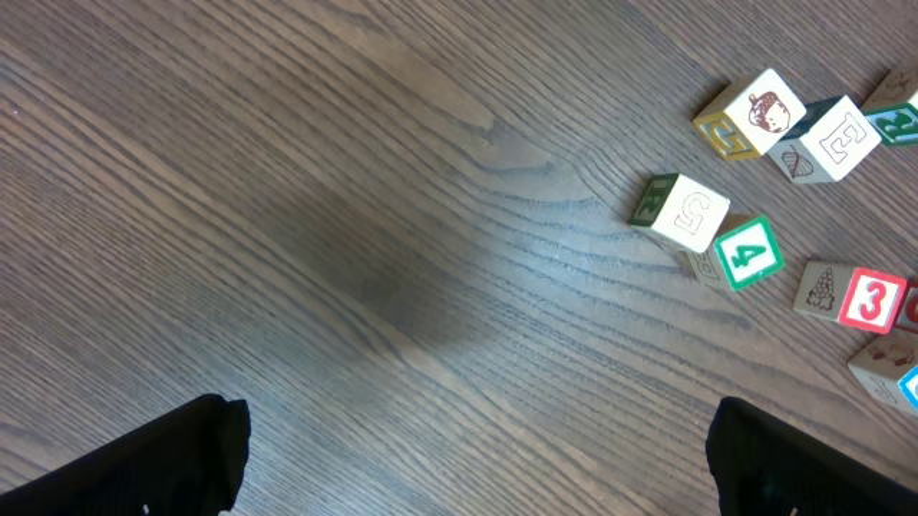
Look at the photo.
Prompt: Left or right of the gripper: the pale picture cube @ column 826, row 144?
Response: I'm going with right.

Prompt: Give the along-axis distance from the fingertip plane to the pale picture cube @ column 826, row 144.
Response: Roughly 15.7 centimeters ahead of the tips.

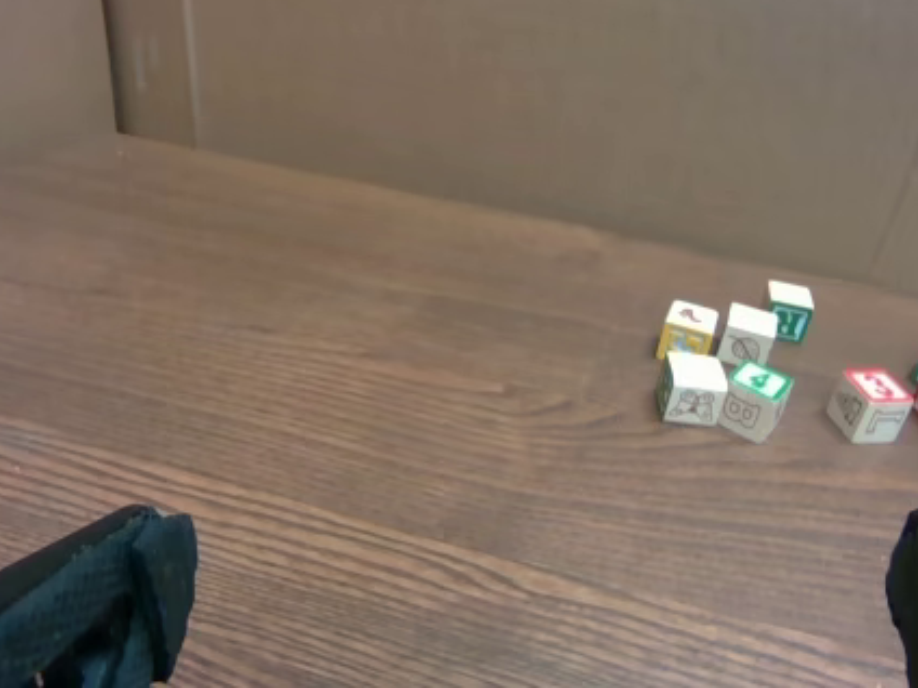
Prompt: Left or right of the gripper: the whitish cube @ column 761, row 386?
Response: I'm going with right.

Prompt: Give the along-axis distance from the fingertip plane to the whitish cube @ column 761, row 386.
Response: Roughly 25.7 centimeters ahead of the tips.

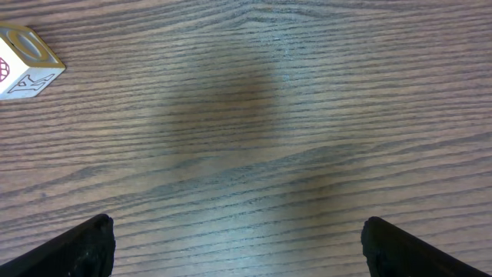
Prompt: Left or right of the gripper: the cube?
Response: I'm going with left.

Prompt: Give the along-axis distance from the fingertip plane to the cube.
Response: Roughly 6.2 centimeters ahead of the tips.

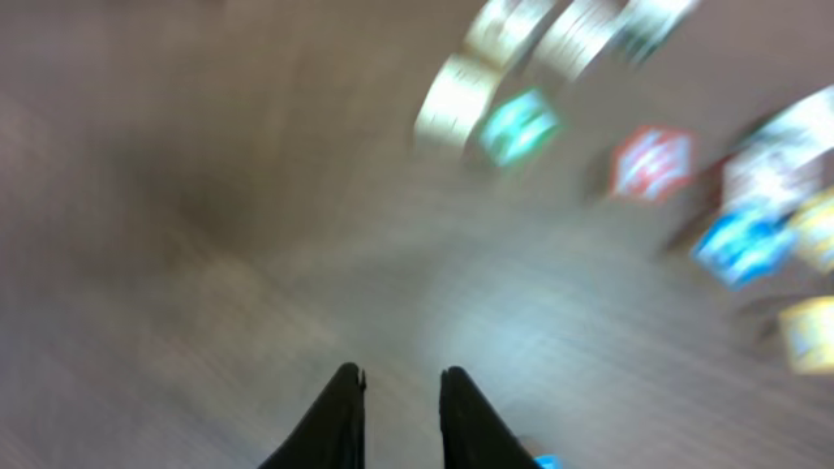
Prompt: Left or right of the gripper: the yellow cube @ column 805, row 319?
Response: I'm going with right.

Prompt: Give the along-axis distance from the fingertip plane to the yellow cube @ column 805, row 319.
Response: Roughly 9.6 centimeters ahead of the tips.

